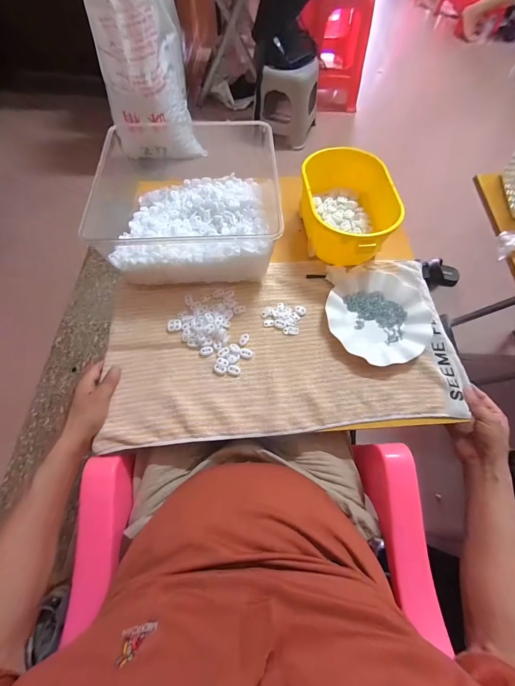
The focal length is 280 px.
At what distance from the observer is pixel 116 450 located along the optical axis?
1.415 ft

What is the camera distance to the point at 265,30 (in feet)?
5.005

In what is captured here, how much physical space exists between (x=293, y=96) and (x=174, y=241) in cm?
138.1

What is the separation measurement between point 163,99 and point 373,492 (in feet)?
5.444

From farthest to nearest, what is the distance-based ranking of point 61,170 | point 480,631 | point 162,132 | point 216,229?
point 61,170, point 162,132, point 216,229, point 480,631

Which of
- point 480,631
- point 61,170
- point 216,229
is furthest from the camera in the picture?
point 61,170

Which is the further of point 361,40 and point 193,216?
point 361,40

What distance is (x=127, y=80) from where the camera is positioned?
117.5 centimetres

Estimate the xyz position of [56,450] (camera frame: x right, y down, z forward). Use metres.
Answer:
(-0.270, 0.144, 0.382)

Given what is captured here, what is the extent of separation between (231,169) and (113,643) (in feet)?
5.965

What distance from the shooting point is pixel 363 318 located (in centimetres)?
52.7

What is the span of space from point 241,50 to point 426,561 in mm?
2258

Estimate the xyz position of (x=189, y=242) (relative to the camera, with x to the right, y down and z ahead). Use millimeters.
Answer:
(-120, -177, 502)

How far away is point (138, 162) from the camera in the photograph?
1.426m

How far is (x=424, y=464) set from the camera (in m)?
0.907

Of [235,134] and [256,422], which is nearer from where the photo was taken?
[256,422]

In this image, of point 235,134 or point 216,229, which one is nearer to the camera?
point 216,229

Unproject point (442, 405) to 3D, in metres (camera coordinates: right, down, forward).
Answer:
(0.309, 0.104, 0.475)

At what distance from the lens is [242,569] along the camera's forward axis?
0.276m

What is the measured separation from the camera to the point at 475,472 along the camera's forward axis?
17.43 inches

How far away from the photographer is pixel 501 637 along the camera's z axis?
13.09 inches

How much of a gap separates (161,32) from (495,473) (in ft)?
6.006

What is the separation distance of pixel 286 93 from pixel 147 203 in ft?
4.155
